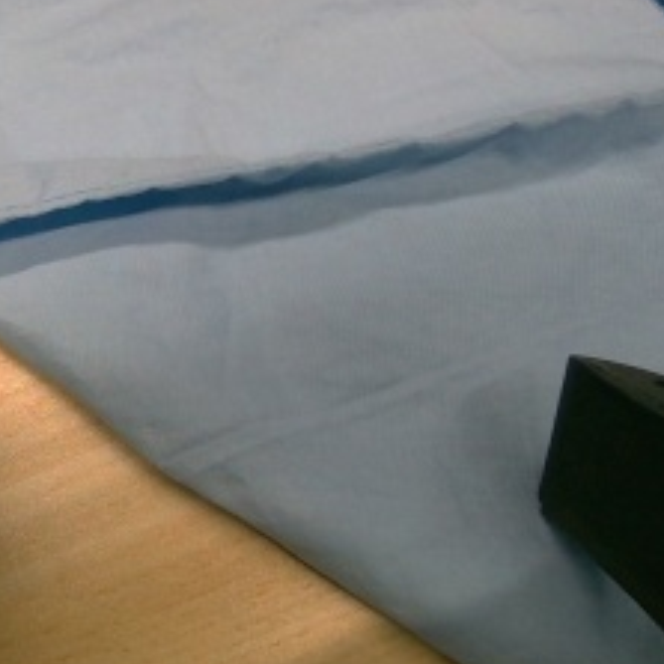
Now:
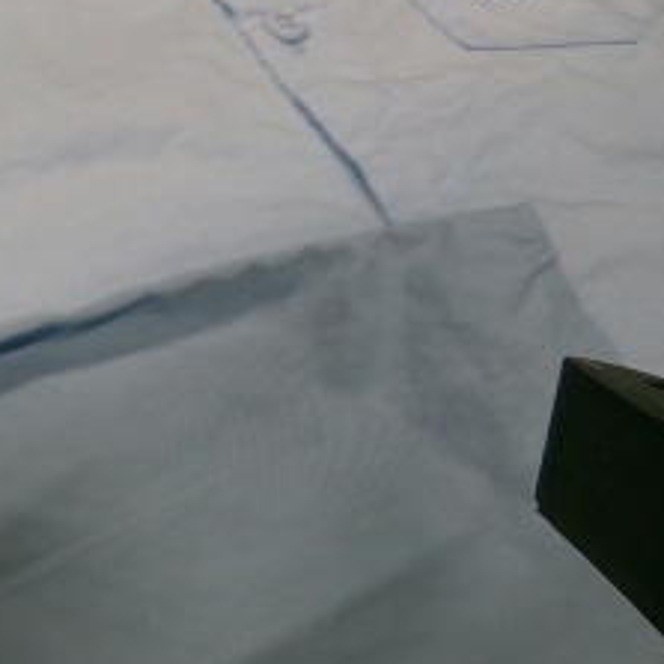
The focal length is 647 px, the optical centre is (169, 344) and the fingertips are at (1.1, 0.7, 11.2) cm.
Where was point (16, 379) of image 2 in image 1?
[354, 210]
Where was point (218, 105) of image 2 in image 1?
out of view
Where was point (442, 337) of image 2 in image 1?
out of view
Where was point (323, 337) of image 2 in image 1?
out of view
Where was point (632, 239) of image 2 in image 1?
out of view
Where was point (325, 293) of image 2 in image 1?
out of view
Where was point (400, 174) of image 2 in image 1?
out of view
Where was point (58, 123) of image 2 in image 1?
out of view
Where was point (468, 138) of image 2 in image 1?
out of view
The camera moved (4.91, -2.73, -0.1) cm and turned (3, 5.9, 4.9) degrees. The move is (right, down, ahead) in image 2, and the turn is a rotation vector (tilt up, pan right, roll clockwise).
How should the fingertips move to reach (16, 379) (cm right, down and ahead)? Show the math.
In image 1: (354, 210)
Lens distortion: small
With the camera's turn undone = (354, 210) rotated by (-3, -5.9, -4.9) degrees = (272, 236)
Parallax in x = 272 - 16 = 256 px
Pixels from centre = 272 - 169 = 103 px
Depth = (focal length · move right - pixels from centre · move ahead) / parallax = (647 · 4.91 - 103 · (-0.1)) / 256 = (3176.77 - (-10.3)) / 256 = 3187.07 / 256 = 12.4 cm
Right of the camera = (x - centre x) · depth / focal length = (16 - 169) · 12.4 / 647 = -2.9 cm
Down from the camera = (y - centre y) · depth / focal length = (379 - 344) · 12.4 / 647 = 0.7 cm
From the fingertips = (right, down, depth) - fingertips = (-2.9, 0.7, 12.4) - (1.1, 0.7, 11.2) = (-4.0, 0.0, 1.2) cm
Is that point where the fingertips would close? maybe
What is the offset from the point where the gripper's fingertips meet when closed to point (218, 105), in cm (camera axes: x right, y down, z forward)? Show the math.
In image 1: out of view, so can't triangulate
Depth ≈ 16.3 cm
Right of the camera = (x - centre x) · depth / focal length = (218 - 169) · 16.3 / 647 = 1.2 cm
Down from the camera = (y - centre y) · depth / focal length = (105 - 344) · 16.3 / 647 = -6.0 cm
From the fingertips = (right, down, depth) - fingertips = (1.2, -6.0, 16.3) - (1.1, 0.7, 11.2) = (0.1, -6.7, 5.1) cm
Is that point where the fingertips would close? no
